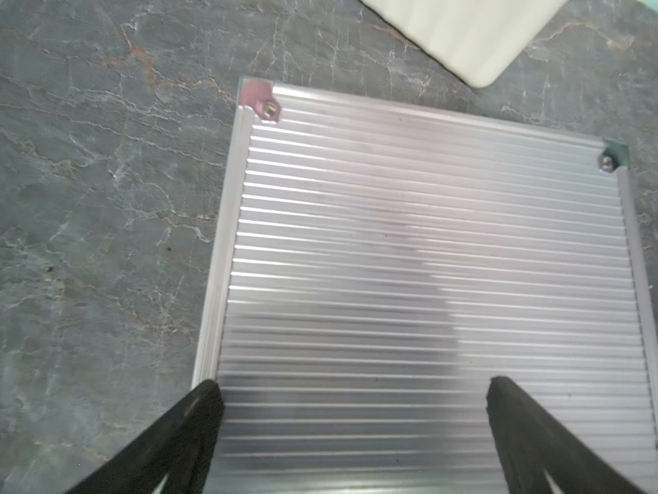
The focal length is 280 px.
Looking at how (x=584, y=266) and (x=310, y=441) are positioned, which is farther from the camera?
(x=584, y=266)

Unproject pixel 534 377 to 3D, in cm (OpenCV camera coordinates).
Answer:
(9.0, 5.3, 11.4)

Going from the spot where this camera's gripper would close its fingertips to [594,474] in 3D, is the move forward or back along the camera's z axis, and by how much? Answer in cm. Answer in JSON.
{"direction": "back", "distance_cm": 4.3}

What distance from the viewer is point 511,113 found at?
21.0 centimetres

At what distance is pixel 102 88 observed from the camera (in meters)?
0.187

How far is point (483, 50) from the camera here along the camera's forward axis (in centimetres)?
17.3

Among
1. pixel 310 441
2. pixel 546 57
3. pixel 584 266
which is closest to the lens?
pixel 310 441

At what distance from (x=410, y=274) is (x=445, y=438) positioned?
2.42 inches

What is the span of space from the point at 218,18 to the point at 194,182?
11.8 centimetres

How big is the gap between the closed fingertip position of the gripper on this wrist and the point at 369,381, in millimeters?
15

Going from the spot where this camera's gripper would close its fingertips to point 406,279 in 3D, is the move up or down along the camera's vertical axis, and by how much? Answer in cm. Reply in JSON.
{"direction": "up", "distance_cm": 3.5}

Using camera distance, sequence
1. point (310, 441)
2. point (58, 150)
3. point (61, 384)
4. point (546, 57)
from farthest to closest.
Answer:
1. point (546, 57)
2. point (58, 150)
3. point (61, 384)
4. point (310, 441)

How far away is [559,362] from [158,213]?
0.736 ft

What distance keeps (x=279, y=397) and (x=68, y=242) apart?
0.154m

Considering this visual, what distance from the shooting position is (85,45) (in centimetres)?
19.2

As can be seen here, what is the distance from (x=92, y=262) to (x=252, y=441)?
0.137 metres

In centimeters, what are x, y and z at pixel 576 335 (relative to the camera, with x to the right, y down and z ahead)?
(11.5, 3.8, 11.8)

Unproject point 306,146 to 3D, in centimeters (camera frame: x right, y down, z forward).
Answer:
(-0.9, -4.2, 12.4)

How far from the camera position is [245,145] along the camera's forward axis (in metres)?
0.122

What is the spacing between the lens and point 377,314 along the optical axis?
4.47 inches

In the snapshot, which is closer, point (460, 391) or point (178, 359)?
point (460, 391)

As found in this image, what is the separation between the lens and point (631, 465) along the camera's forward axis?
0.110 meters

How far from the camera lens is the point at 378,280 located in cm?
11.6

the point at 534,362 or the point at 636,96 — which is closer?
the point at 534,362

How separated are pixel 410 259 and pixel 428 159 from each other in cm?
4.7

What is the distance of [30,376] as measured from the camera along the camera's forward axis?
15.7 centimetres

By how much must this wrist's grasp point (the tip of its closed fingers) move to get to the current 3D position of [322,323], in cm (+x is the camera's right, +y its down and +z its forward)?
(-1.1, -2.0, 1.5)
